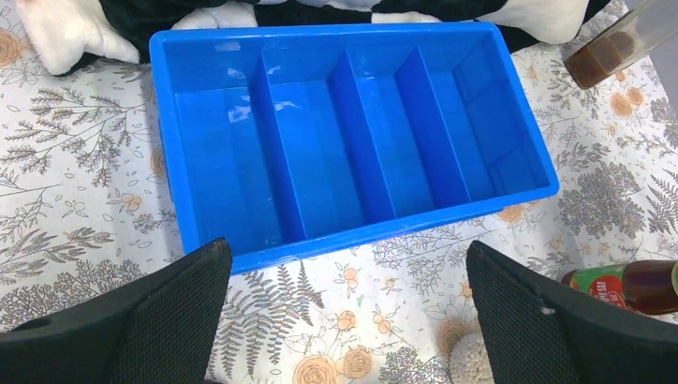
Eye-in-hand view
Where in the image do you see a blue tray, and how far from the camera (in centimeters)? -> (360, 233), 31.8 centimetres
